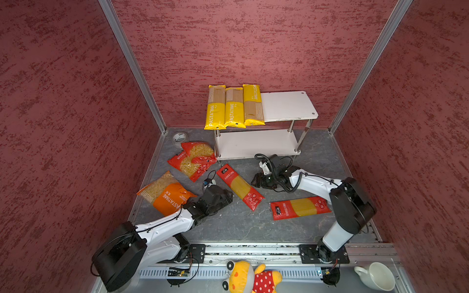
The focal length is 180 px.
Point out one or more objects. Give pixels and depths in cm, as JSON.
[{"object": "yellow plush toy", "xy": [242, 277], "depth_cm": 64.2}, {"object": "white ceramic cup", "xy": [378, 276], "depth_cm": 69.0}, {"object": "aluminium base rail", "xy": [203, 272], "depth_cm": 71.5}]
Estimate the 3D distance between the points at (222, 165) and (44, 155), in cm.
69.1
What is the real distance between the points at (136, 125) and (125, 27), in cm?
45.2
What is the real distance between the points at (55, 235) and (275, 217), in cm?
79.3
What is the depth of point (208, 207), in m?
0.654
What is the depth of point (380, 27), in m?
0.794
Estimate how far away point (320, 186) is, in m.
0.541
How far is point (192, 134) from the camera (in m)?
1.196
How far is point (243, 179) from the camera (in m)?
0.969
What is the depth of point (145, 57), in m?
0.891
